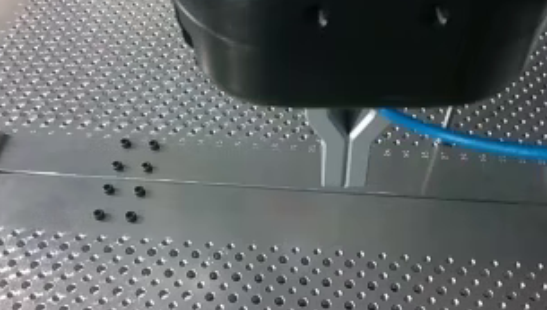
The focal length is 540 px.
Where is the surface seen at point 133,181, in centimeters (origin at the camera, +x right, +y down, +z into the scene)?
(-14.0, 2.7, 55.4)

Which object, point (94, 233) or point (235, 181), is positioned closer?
point (94, 233)

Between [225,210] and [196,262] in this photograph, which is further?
[225,210]

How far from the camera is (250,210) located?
0.529m

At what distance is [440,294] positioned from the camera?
46.7 cm

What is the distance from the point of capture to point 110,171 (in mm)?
564

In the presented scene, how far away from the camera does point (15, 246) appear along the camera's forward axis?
20.11 inches

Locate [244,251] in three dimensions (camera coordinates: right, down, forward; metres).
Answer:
(-0.026, 0.089, 0.500)

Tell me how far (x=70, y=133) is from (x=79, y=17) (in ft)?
0.683

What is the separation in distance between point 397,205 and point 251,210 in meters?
0.142

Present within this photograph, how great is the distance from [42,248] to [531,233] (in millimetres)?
454

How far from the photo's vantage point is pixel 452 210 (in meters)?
0.522

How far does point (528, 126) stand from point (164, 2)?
1.605 feet

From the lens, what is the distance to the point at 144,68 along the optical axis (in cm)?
66.3

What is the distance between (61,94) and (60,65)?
0.165 ft

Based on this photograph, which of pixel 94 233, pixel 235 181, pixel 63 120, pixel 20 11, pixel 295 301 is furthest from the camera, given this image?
pixel 20 11

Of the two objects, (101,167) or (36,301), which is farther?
(101,167)

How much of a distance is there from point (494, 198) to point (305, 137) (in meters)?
0.202

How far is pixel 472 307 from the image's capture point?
45.8 centimetres

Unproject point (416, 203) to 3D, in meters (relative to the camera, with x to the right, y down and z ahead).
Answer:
(0.141, 0.048, 0.528)

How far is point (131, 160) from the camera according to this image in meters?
0.572

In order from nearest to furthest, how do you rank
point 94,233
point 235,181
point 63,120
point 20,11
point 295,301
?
point 295,301, point 94,233, point 235,181, point 63,120, point 20,11

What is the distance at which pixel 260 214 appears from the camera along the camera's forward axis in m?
0.525
